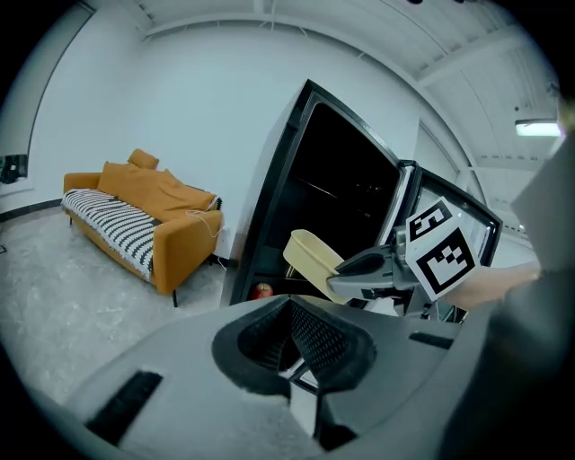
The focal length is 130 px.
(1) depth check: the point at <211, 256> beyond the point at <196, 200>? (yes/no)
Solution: Yes.
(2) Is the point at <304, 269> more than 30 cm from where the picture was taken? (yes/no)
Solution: No.
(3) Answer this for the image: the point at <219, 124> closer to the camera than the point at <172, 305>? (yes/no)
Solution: No.
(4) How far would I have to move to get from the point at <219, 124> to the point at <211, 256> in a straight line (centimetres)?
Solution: That's roughly 117.2 cm.
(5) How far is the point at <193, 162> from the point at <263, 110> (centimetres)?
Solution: approx 71.9 cm
